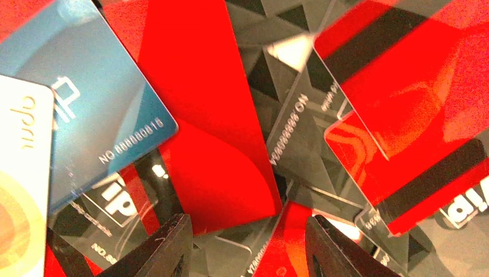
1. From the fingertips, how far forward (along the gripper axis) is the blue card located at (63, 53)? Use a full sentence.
Depth-wise, along the approach, the blue card located at (63, 53) lies in front of the fingers by 1.1 cm.
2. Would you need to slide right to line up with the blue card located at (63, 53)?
No
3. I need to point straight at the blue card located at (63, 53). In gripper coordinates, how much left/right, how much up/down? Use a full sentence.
Aligning the claw with the blue card located at (63, 53) in the end effector's frame takes 6.1 cm left and 6.2 cm up.
